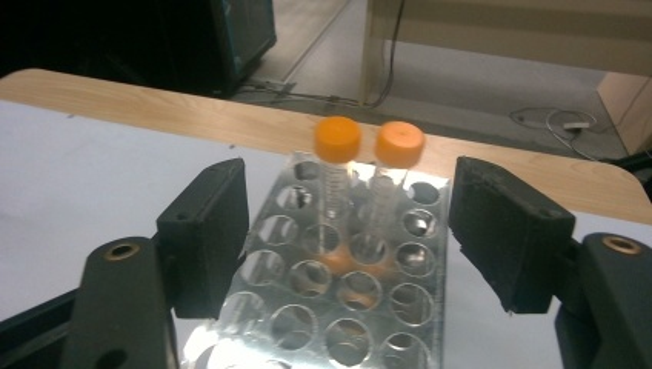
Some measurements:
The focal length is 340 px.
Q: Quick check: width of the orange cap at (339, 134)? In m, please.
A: 0.020 m, roughly.
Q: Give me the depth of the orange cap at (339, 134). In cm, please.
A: 14.4 cm or so.
